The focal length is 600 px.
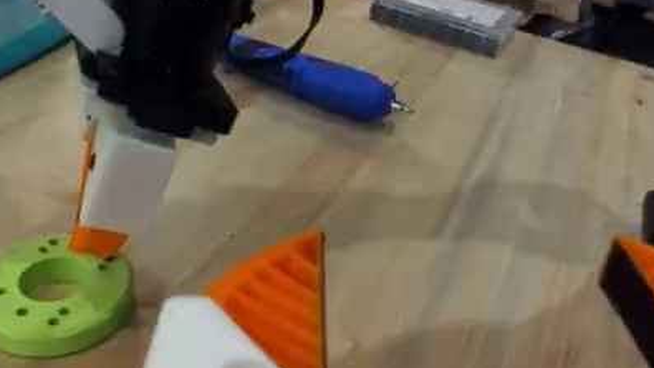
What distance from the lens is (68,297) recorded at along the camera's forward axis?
0.362 m

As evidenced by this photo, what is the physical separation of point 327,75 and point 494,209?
209 mm

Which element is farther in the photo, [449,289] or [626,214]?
[626,214]

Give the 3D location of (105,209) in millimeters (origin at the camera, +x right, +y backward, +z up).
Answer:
(-113, -307, -13)

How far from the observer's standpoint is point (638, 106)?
762mm

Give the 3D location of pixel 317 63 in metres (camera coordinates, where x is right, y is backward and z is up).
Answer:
(-0.010, -0.612, 0.119)

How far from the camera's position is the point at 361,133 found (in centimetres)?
59.8

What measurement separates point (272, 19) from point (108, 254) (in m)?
0.553

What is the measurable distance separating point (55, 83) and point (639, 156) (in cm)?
60.1

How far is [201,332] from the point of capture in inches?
5.38

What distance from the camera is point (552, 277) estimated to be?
45.2 cm

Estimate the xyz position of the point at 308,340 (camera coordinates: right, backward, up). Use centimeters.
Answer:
(-0.4, -13.7, -3.6)

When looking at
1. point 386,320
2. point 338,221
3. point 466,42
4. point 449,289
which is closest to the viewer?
point 386,320

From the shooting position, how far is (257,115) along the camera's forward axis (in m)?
0.595

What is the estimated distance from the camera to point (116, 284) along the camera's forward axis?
35.3 centimetres

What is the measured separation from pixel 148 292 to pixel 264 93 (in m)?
0.310

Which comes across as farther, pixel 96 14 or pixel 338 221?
pixel 338 221

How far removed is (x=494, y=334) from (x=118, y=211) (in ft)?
0.816

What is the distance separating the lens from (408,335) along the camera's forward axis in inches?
14.98

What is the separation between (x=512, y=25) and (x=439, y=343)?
0.609 m

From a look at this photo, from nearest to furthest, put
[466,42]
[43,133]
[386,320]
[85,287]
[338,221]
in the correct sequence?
[85,287]
[386,320]
[338,221]
[43,133]
[466,42]

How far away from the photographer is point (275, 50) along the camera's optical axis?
633mm

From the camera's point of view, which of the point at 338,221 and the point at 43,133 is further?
the point at 43,133
